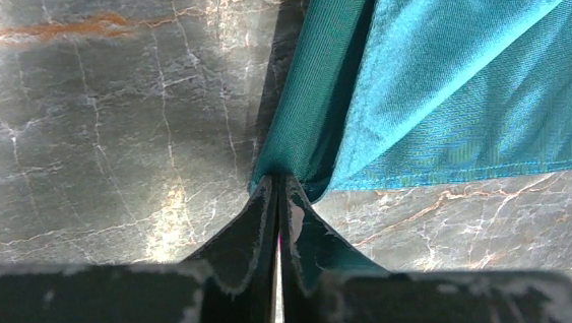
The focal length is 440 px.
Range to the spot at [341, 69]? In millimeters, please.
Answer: Approximately 134 mm.
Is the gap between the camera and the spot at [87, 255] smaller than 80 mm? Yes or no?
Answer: no
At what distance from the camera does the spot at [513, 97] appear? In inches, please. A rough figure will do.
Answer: The camera is 7 in from the spot at [513, 97].
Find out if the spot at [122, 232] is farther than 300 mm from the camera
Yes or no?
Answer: no
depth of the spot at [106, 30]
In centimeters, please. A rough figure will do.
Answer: About 10 cm.
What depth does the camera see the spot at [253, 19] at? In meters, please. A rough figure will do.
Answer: The spot at [253, 19] sits about 0.12 m away.
